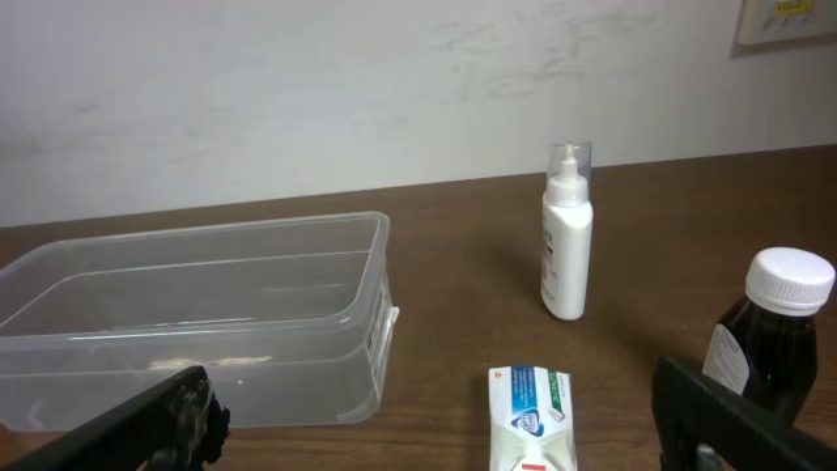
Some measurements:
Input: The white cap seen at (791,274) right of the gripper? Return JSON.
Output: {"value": true}
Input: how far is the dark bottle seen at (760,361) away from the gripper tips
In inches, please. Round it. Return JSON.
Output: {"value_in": 8}
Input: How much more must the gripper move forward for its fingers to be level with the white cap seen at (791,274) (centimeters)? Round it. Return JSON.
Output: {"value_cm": 10}
